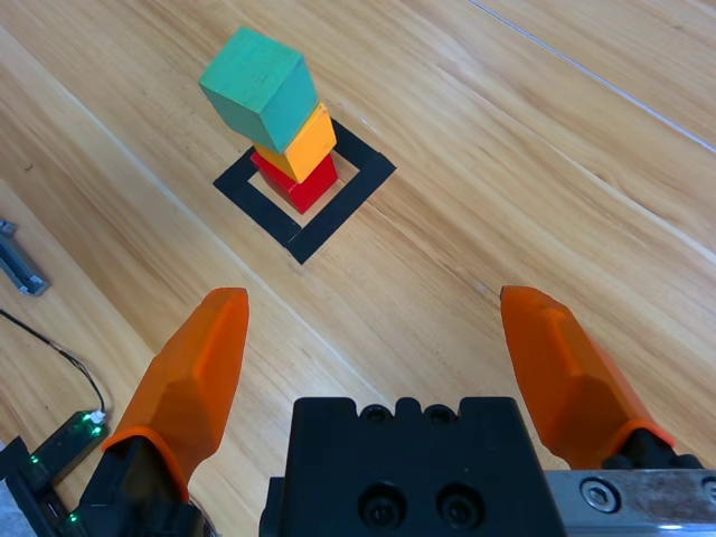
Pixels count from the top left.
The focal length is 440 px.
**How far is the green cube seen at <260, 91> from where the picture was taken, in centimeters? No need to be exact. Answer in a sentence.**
The distance between the lens and the green cube seen at <260, 91> is 22 cm.

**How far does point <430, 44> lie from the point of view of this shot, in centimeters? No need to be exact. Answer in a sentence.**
The estimated depth of point <430, 44> from the camera is 36 cm.

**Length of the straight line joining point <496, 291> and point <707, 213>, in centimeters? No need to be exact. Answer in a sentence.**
As the crow flies, point <496, 291> to point <707, 213> is 15 cm.

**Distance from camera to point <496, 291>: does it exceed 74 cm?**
nope

